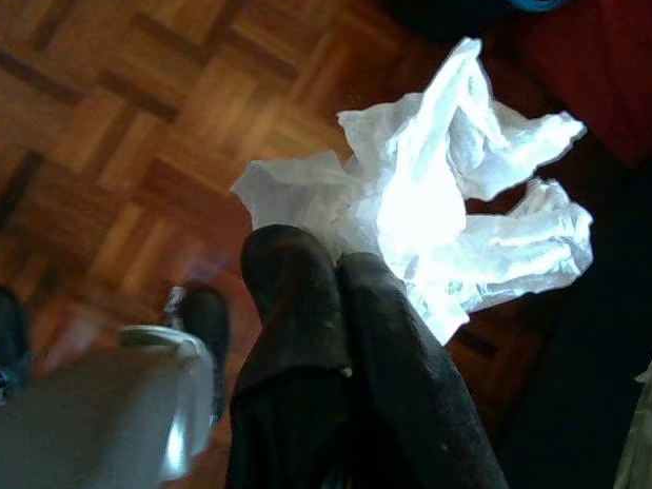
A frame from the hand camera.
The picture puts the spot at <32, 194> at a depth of 61 centimetres.
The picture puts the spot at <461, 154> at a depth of 13 centimetres.
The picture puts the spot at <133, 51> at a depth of 63 centimetres.
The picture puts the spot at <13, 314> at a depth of 56 centimetres.
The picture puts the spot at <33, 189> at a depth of 62 centimetres.
